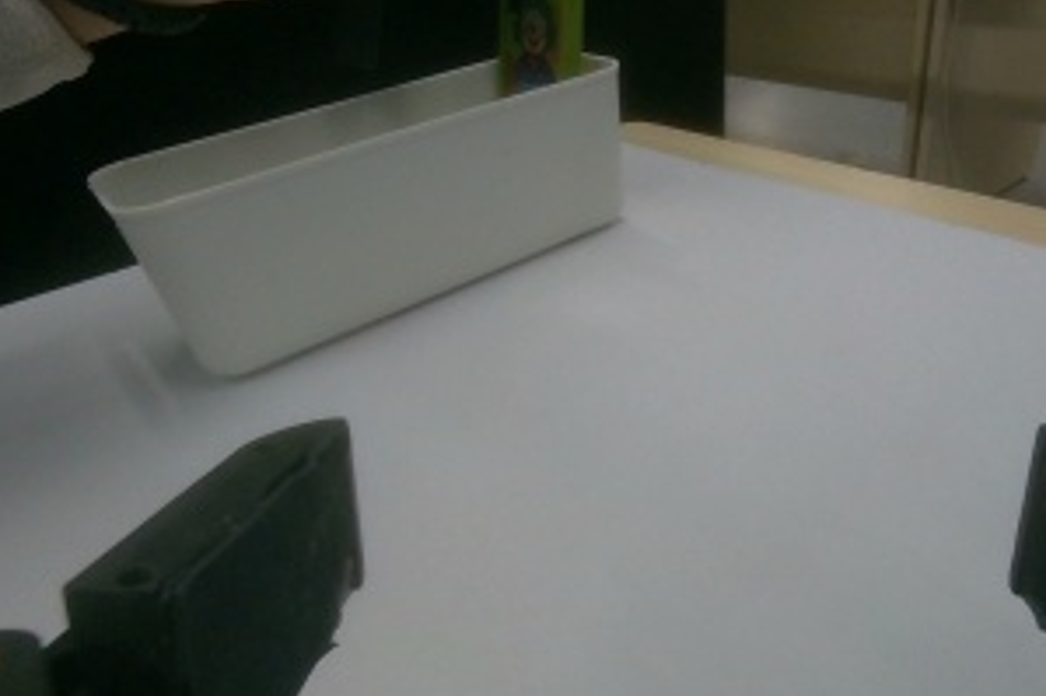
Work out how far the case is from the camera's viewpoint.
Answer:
446 mm.
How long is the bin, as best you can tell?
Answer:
256 mm.
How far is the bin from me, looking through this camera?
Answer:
379 mm.
